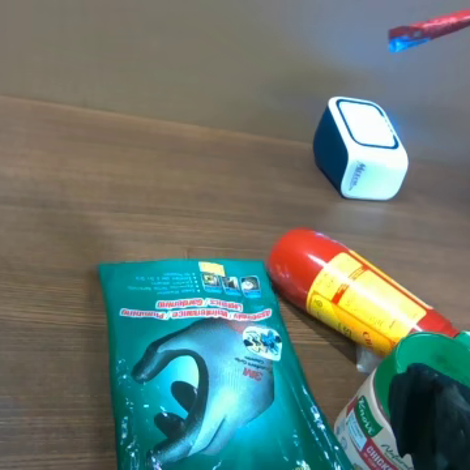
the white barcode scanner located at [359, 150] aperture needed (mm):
119
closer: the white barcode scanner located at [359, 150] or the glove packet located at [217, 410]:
glove packet
